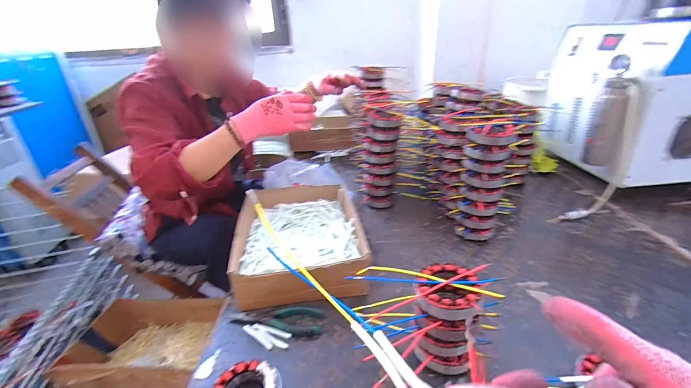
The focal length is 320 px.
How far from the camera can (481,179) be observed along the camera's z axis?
644mm

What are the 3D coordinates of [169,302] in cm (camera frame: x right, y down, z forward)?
(-53.0, 32.7, 95.9)

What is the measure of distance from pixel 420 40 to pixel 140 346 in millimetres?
1809

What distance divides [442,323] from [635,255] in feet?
1.710

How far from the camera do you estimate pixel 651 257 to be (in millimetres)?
633

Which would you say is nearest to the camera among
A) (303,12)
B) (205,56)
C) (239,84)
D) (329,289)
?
(329,289)

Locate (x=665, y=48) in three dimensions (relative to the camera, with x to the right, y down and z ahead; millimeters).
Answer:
(691, -314, 685)

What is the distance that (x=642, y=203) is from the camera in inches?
32.76

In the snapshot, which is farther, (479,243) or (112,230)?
(112,230)

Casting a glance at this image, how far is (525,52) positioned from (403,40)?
626 mm

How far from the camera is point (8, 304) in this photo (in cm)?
128.3

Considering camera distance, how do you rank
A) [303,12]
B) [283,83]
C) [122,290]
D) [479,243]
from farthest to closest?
[283,83], [303,12], [122,290], [479,243]

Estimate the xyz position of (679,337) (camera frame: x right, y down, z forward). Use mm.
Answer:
(501, 216, 477)

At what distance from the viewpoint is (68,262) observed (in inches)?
50.66

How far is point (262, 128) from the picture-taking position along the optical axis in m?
0.652

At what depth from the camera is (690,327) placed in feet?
1.599

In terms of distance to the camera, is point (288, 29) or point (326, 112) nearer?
point (326, 112)

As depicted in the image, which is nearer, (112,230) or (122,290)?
(112,230)

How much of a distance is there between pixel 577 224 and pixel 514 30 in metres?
1.087

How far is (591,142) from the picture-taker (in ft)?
2.674

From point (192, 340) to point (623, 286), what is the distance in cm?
103.3

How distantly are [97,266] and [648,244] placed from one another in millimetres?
1479

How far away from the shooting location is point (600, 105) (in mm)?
778
